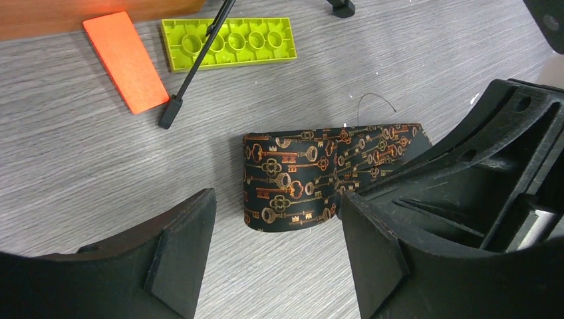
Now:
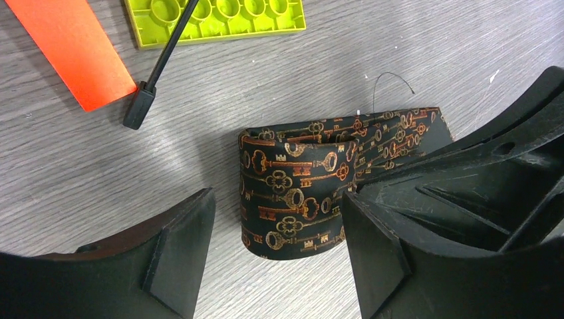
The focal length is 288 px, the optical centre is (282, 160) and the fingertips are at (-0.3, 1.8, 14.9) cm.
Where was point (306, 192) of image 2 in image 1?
[292, 176]
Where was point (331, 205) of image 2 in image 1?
[314, 189]
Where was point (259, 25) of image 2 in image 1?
[260, 55]
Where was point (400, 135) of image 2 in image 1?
[382, 144]
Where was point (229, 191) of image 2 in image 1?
[235, 183]
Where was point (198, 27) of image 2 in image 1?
[214, 57]
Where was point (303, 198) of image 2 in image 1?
[290, 181]
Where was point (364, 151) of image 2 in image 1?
[349, 156]
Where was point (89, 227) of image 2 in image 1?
[128, 202]
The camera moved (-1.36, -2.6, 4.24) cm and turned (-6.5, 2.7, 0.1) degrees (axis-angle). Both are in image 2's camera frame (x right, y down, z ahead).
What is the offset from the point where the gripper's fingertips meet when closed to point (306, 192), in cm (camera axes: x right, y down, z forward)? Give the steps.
Match in image 1: (292, 176)
Lens distortion: small
With the camera's turn undone = (292, 176) rotated by (6.5, -2.7, -0.1) degrees = (278, 143)
Parallax in y = 143 - 192 = -49 px
Pixels from centre = 143 - 160 = -17 px
Depth = (focal length · move down - pixels from centre · move ahead) / parallax = (288 · (-2.6) - (-17) · 4.24) / (-49) = (-748.8 - (-72.08)) / (-49) = -676.72 / (-49) = 13.8 cm
Right of the camera = (x - centre x) · depth / focal length = (306 - 282) · 13.8 / 288 = 1.2 cm
Down from the camera = (y - centre y) · depth / focal length = (192 - 160) · 13.8 / 288 = 1.5 cm
From the fingertips = (right, down, depth) - fingertips = (1.2, 1.5, 13.8) - (-0.3, 1.8, 14.9) = (1.5, -0.3, -1.1) cm
Between the fingers? maybe
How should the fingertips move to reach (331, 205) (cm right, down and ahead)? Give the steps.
Match in image 1: (314, 189)
Lens distortion: small
With the camera's turn undone = (314, 189) rotated by (6.5, -2.7, -0.1) degrees = (300, 156)
Parallax in y = 156 - 205 = -49 px
Pixels from centre = 156 - 160 = -4 px
Depth = (focal length · move down - pixels from centre · move ahead) / parallax = (288 · (-2.6) - (-4) · 4.24) / (-49) = (-748.8 - (-16.96)) / (-49) = -731.84 / (-49) = 14.9 cm
Right of the camera = (x - centre x) · depth / focal length = (331 - 282) · 14.9 / 288 = 2.5 cm
Down from the camera = (y - centre y) · depth / focal length = (205 - 160) · 14.9 / 288 = 2.3 cm
From the fingertips = (right, down, depth) - fingertips = (2.5, 2.3, 14.9) - (-0.3, 1.8, 14.9) = (2.8, 0.5, 0.0) cm
Between the fingers? maybe
